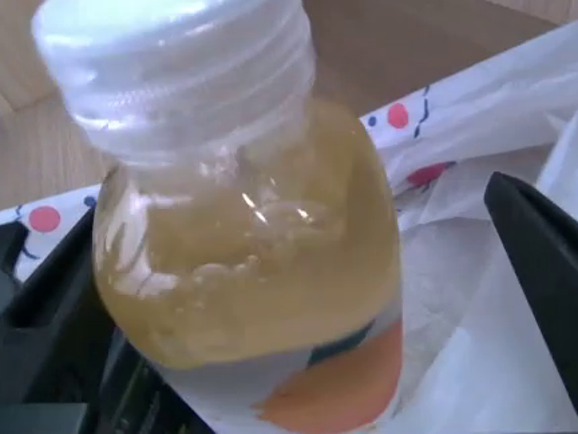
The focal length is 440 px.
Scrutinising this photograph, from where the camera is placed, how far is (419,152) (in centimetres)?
22.8

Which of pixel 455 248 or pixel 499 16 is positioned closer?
pixel 455 248

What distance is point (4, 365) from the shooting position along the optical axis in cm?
6.8

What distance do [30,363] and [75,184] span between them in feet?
1.090

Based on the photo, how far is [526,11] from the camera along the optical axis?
34.8cm

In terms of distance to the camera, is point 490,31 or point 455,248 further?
point 490,31

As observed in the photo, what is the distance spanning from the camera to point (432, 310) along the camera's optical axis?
0.209 m

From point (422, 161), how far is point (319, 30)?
321 mm

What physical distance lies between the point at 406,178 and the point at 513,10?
0.226m

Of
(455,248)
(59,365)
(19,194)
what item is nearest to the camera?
(59,365)

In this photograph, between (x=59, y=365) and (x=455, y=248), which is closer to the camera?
(x=59, y=365)

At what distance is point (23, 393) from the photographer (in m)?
0.064

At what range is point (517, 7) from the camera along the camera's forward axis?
355 mm

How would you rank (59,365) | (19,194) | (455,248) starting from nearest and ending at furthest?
(59,365) < (455,248) < (19,194)

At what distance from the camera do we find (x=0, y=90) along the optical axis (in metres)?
0.459

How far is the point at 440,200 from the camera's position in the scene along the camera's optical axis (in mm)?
240

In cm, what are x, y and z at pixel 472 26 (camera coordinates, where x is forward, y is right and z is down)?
(40.6, 17.1, -17.7)

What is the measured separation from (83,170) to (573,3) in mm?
406

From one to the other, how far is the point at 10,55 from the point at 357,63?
358 millimetres

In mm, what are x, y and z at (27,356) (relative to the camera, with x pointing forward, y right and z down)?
(70, -43, 23)

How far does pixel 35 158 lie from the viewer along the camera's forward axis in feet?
1.357

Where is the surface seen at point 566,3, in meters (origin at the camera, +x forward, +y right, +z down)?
(0.318, 0.202, -0.155)
